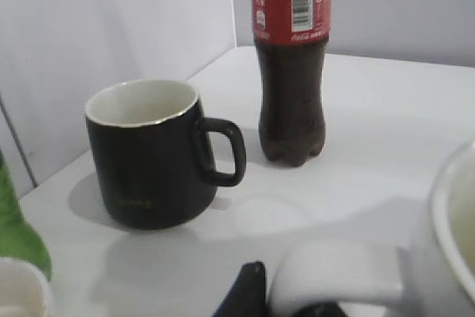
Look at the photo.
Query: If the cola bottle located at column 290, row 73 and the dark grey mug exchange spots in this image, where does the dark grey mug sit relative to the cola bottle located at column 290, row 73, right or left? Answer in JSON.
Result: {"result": "right"}
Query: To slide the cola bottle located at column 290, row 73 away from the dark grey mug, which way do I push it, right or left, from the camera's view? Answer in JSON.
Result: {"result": "right"}
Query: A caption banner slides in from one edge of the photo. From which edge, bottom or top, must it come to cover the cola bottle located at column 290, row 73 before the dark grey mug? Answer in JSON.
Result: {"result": "top"}
